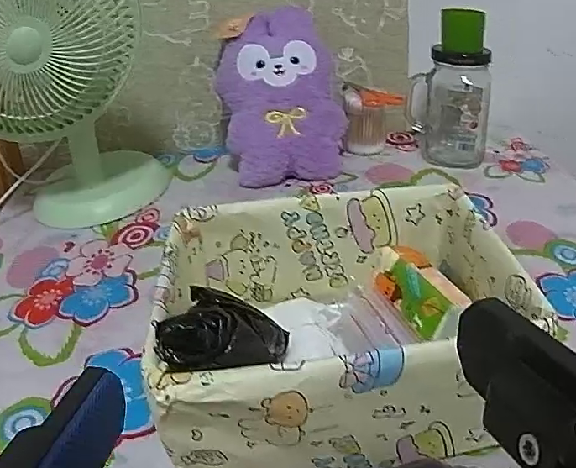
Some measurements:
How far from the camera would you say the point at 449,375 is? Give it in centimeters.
22.2 centimeters from the camera.
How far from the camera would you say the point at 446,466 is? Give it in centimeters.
23.1 centimeters from the camera.
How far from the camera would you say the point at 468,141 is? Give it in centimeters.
57.3 centimeters from the camera.
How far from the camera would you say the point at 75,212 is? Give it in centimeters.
54.1 centimeters from the camera.
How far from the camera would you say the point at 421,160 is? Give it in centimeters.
61.8 centimeters from the camera.
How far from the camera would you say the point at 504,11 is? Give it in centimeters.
64.1 centimeters from the camera.
